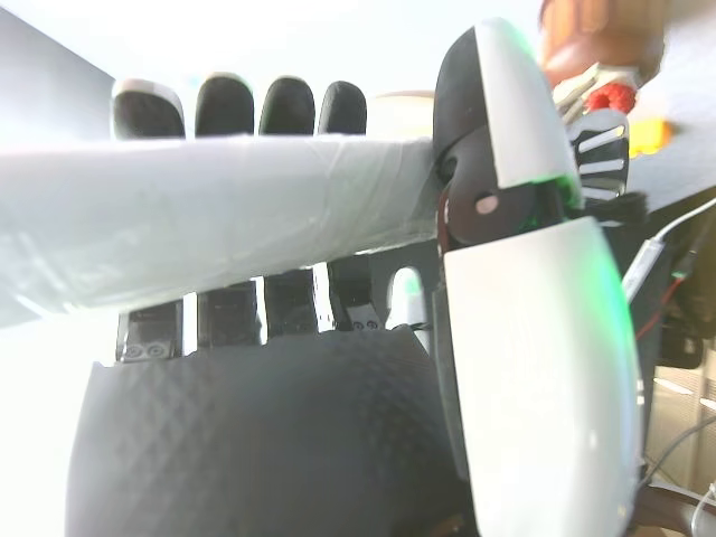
Is pixel [433, 37] more distant from the camera than 500 mm?
No
Is pixel [668, 105] more distant from the camera than 500 mm?
No
Is pixel [424, 17] more distant from the camera than 300 mm?
No
